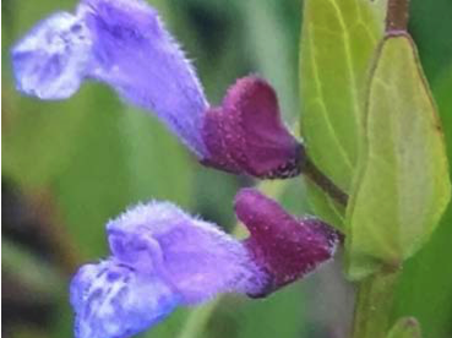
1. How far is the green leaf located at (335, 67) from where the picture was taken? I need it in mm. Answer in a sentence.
The estimated depth of the green leaf located at (335, 67) from the camera is 87mm.
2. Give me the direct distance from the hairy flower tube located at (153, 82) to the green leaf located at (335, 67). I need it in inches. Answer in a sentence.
distance from the hairy flower tube located at (153, 82) to the green leaf located at (335, 67) is roughly 0.3in
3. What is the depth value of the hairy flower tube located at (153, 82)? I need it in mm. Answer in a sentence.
Along the camera's viewing axis, the hairy flower tube located at (153, 82) is 86mm out.
